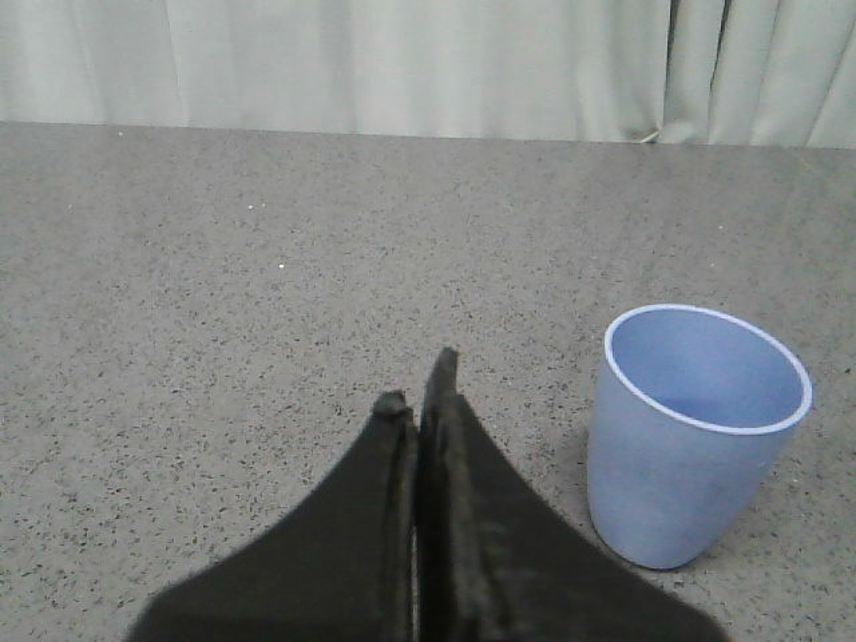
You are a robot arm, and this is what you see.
1. For this image, determine the depth of the blue cup near (702, 397).
12.2 inches.
2. longest dimension the blue cup near (702, 397)
4.7 inches.
